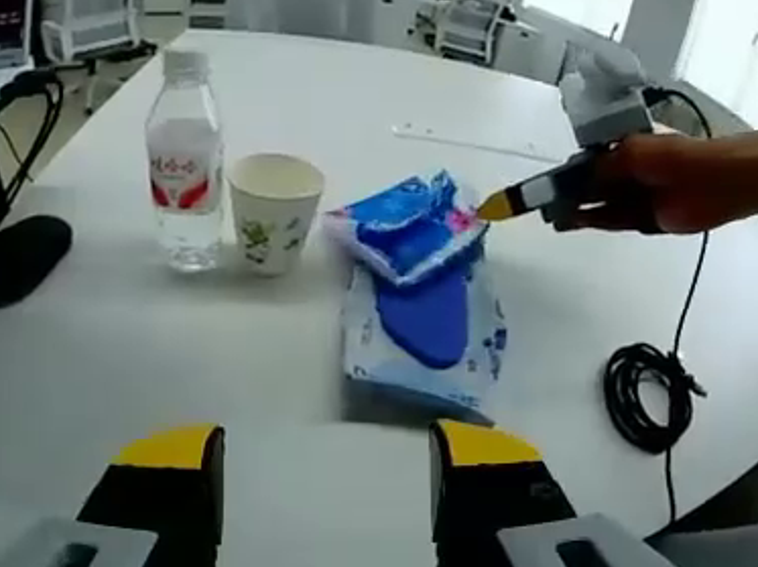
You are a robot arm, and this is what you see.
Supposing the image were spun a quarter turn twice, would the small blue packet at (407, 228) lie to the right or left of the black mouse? left
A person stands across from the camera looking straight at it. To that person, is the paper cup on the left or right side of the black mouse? left
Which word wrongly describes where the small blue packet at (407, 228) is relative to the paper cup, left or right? left
